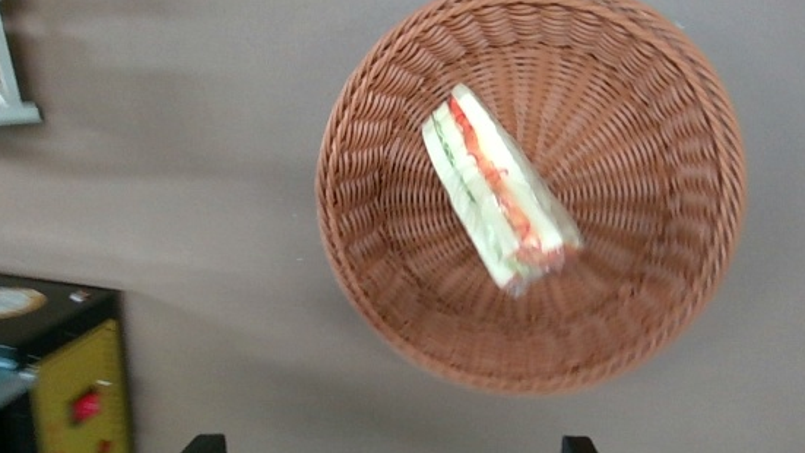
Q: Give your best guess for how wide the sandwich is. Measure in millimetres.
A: ~57 millimeters
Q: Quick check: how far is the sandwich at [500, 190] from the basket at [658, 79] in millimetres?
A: ~133 millimeters
